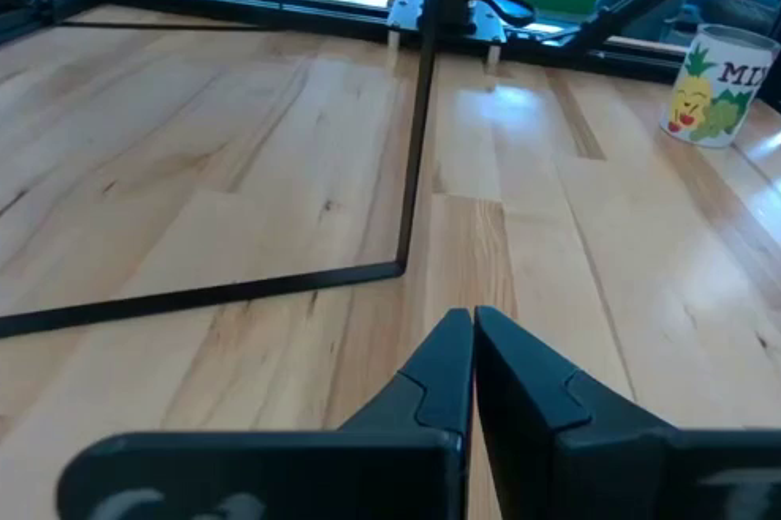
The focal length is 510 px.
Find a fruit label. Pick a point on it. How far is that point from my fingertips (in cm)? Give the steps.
Where the fingertips would meet: pixel (471, 330), depth ~ 11.0 cm
Fruit label: pixel (712, 84), depth ~ 40.2 cm
Forward = object depth - fingertip depth = 40.2 - 11.0 = 29.2 cm
Right of the fingertips ~ 21.8 cm
Down from the fingertips ~ -14.3 cm
Straight-line distance = sqrt(forward**2 + right**2 + down**2) = sqrt(29.2**2 + 21.8**2 + (-14.3)**2) = 39.1 cm
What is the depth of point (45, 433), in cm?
16.3
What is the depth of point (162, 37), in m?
0.472
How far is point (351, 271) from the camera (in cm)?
24.6
